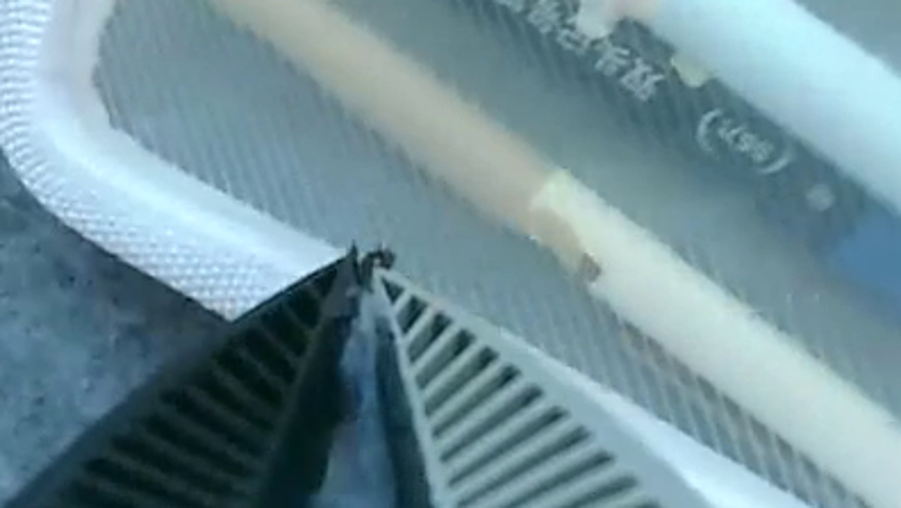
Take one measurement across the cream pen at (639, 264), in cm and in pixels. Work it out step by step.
Actual size ≈ 1.1 cm
Edge pixels: (608, 307), (657, 241)
Size in the image = sqrt((657 - 608)^2 + (307 - 241)^2) = 82 px
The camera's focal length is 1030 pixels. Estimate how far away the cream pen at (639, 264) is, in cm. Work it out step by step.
Depth = focal length * actual size / size in the image = 1030 * 1.1 / 82 = 13.8 cm
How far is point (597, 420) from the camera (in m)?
0.103
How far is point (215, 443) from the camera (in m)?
0.100
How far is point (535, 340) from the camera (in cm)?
13.7
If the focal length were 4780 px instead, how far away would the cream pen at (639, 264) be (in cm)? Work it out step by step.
Depth = focal length * actual size / size in the image = 4780 * 1.1 / 82 = 64.1 cm
